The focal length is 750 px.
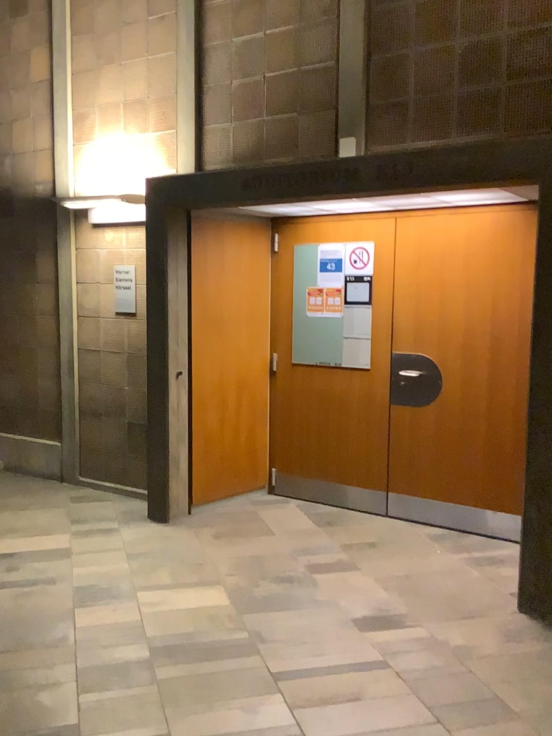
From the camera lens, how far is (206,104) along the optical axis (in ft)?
16.0

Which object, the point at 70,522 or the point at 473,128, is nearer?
the point at 473,128

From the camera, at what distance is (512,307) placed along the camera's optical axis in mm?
4538

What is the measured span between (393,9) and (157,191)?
177 cm

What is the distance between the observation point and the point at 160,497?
4.96 metres

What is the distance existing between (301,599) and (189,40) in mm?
3581

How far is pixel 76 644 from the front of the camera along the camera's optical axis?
3.13m

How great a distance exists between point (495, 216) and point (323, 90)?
4.26 feet

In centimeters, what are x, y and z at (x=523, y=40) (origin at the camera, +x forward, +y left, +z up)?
(375, -123, 163)

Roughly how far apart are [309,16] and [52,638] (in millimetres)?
3647

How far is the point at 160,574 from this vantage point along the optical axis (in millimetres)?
3925

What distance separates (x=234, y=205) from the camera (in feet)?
14.7

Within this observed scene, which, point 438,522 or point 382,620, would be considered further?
point 438,522

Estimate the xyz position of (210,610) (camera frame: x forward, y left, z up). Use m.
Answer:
(3.53, 0.31, -1.15)

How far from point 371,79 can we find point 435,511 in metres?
2.71

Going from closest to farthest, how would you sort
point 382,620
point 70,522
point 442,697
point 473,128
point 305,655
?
point 442,697
point 305,655
point 382,620
point 473,128
point 70,522

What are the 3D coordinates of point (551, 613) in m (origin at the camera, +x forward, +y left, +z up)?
(3.52, -1.29, -1.15)

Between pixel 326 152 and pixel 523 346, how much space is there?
165 cm

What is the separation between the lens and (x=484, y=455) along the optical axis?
4751 mm

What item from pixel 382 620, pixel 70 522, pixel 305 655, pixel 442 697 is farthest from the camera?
pixel 70 522

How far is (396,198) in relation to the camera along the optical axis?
13.0ft

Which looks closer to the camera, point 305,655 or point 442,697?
point 442,697

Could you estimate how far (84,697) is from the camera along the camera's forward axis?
8.99 ft
